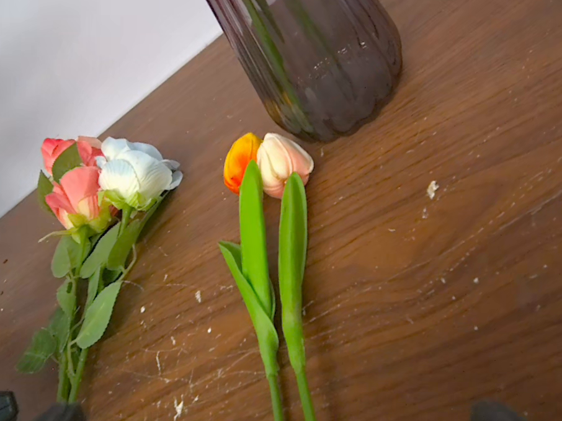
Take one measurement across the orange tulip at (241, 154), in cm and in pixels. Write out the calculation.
Physical size ≈ 4.3 cm
Edge pixels: (226, 186), (253, 133)
Size in the image = sqrt((253 - 226)^2 + (186 - 133)^2) = 59 px
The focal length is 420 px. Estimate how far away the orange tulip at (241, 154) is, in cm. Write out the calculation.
Depth = focal length * physical size / size in the image = 420 * 4.3 / 59 = 30.6 cm
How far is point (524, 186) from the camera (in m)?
0.200
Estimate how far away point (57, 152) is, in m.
0.469
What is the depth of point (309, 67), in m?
0.255
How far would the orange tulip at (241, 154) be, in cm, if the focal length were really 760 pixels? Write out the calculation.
Depth = focal length * physical size / size in the image = 760 * 4.3 / 59 = 55.4 cm
